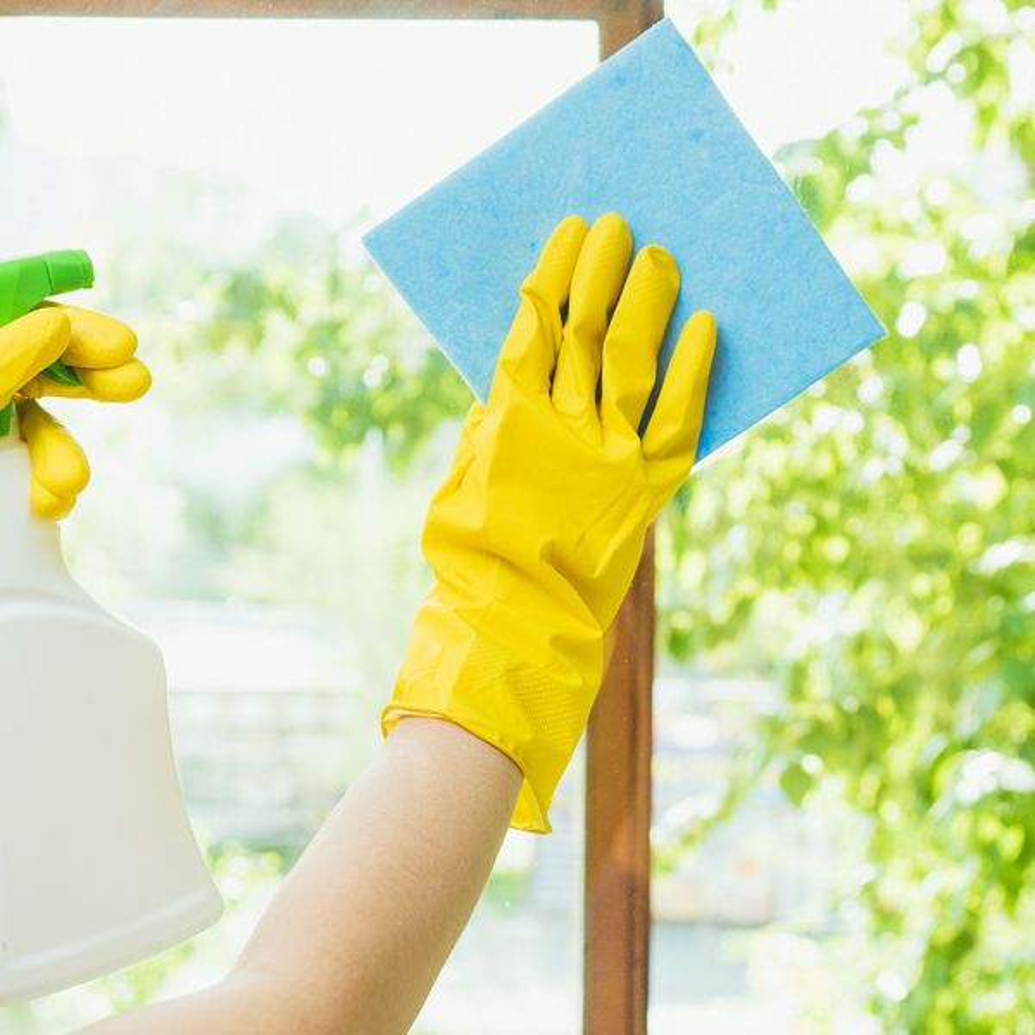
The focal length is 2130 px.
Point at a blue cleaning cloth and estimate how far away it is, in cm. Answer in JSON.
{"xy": [664, 202], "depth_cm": 89.0}
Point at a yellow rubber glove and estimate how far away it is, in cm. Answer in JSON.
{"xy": [552, 504], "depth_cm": 86.9}
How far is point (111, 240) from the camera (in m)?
1.08
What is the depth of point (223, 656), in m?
1.10
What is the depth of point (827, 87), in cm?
108.5
